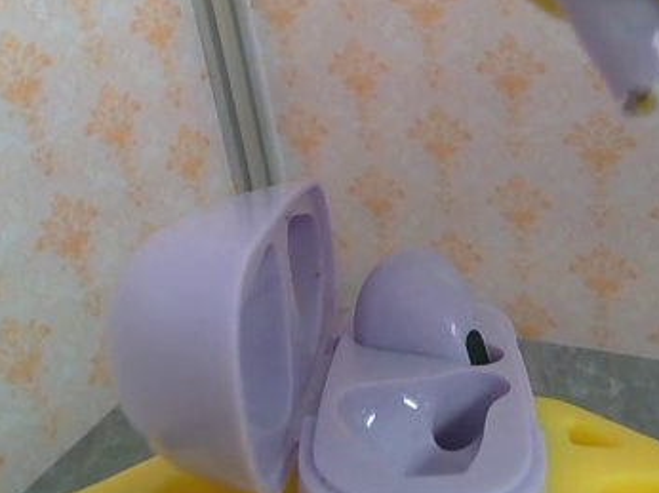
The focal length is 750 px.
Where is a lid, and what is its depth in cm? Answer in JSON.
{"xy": [225, 301], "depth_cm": 5.5}
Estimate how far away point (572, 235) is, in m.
0.652
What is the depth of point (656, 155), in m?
0.593
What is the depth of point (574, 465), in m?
0.070
